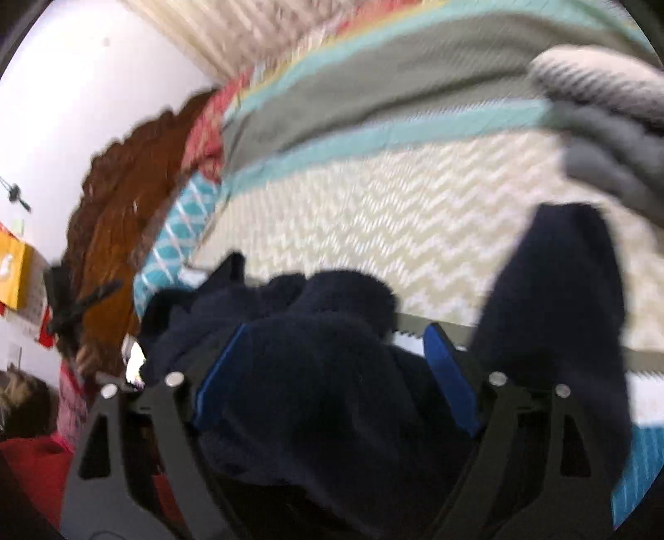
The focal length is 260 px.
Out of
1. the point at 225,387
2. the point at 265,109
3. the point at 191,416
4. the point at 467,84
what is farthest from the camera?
the point at 265,109

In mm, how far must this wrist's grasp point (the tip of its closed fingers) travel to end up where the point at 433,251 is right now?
172

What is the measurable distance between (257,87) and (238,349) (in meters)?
0.949

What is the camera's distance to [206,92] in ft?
3.989

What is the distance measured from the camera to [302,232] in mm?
424

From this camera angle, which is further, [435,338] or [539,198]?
[539,198]

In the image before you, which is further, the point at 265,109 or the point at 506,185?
the point at 265,109

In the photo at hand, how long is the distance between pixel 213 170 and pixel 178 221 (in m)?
0.252

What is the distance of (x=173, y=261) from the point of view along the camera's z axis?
80.7cm

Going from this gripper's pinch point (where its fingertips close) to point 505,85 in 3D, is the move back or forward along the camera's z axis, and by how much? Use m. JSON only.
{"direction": "forward", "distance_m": 0.151}

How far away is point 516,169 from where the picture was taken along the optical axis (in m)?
0.241

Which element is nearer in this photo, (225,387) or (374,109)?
(225,387)

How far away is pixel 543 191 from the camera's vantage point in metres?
0.209

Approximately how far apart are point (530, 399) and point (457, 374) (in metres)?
0.030

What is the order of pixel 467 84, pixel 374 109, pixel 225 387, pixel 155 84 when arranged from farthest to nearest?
1. pixel 155 84
2. pixel 374 109
3. pixel 467 84
4. pixel 225 387

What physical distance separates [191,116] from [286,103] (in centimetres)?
98.6

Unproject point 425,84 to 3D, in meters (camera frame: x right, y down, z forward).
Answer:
(0.178, -0.357, 0.386)

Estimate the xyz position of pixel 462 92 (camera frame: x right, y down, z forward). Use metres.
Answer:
(0.235, -0.322, 0.346)

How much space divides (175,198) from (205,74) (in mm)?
1011

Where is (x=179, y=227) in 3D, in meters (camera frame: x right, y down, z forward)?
(-0.599, -0.149, 0.843)

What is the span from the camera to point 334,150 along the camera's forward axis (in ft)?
1.674

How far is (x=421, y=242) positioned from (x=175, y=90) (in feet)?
5.571

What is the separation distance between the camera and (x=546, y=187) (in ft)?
0.683

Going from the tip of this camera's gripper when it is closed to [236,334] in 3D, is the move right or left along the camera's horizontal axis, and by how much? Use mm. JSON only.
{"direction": "left", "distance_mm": 45}

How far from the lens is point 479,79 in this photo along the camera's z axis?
316 mm

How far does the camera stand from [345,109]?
513mm

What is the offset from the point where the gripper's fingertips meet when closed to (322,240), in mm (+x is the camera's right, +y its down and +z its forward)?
(-20, -76, 254)
